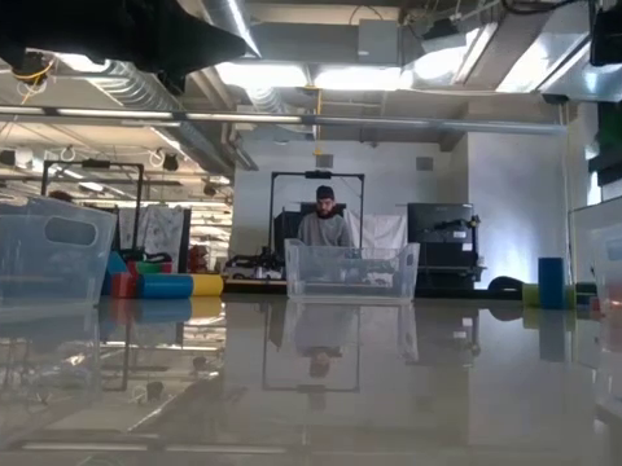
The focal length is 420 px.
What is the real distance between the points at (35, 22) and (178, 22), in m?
0.12
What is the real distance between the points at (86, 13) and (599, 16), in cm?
47.9
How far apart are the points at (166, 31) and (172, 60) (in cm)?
2.5
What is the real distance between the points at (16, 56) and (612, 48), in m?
0.58
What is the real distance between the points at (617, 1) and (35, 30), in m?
0.53
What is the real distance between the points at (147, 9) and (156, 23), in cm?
1.3
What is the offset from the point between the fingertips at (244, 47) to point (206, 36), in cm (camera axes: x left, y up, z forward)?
3.0, 0.2, -1.9
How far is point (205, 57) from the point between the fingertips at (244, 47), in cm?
3.9
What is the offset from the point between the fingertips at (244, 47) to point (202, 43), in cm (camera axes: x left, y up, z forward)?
3.4, -0.5, -2.0
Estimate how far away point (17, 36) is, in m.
0.38
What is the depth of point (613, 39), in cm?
42.4
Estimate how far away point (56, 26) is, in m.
0.37
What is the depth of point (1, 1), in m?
0.36
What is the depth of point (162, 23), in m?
0.37
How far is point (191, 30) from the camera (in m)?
0.39
